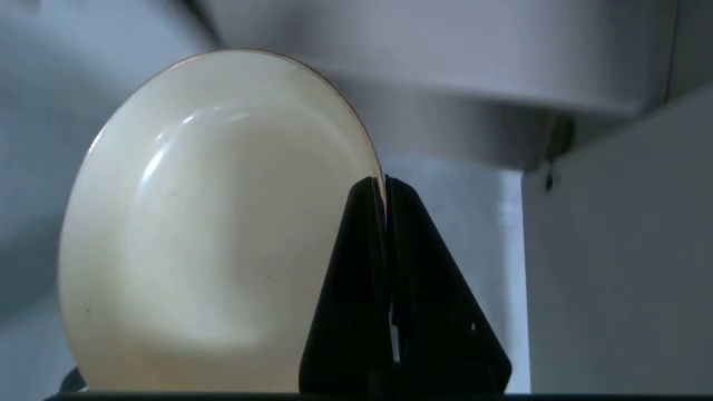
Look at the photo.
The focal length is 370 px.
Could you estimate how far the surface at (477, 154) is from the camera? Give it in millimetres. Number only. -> 595
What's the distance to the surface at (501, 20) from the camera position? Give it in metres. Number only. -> 0.335
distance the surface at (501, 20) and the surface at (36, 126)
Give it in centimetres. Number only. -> 70.8
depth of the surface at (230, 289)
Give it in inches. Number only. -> 6.3
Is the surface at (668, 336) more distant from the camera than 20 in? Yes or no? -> no
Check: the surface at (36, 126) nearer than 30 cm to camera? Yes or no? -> no
